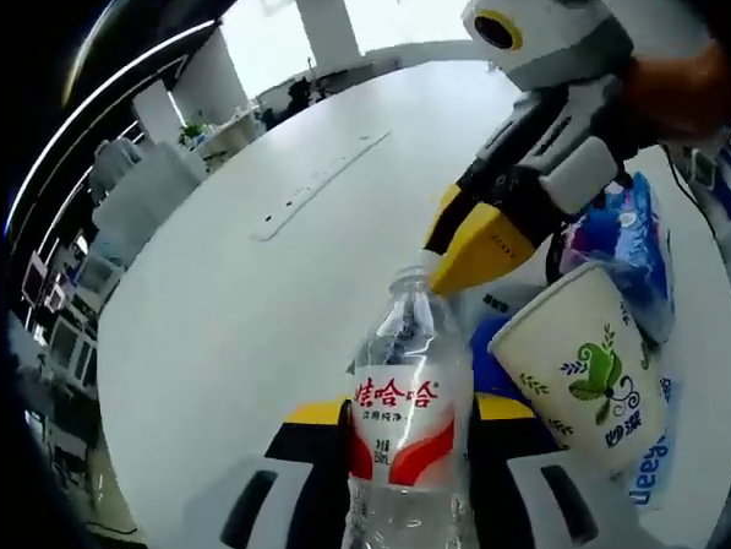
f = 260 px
Operator: Based on this photo, what's the distance between the white table at (265,306) and point (485,326)? No need to be exact. Tell me briefly.
Robot: Approximately 19 centimeters.
Operator: Tell me how far it is between point (445,324) and point (233,172). No need to be exact. Tell me briefly.
Robot: Roughly 67 centimeters.
Operator: What depth does the camera see the white table at (265,306) at? No need to be exact. Answer in a sentence.
Robot: Its depth is about 23 centimeters.
Operator: Quick one: depth of point (325,313)? No need to be exact. Tell me briefly.
Robot: Around 20 centimeters.
Operator: I want to know how far point (391,102) is from the camera. No need to be exact. Tell me briefly.
Robot: Approximately 57 centimeters.
Operator: Judge whether point (251,238) lies more than 10 centimeters away from the camera.
Robot: yes
Operator: camera to point (485,326) distance pls
No need to be exact. Tell me briefly.
Robot: Roughly 14 centimeters.
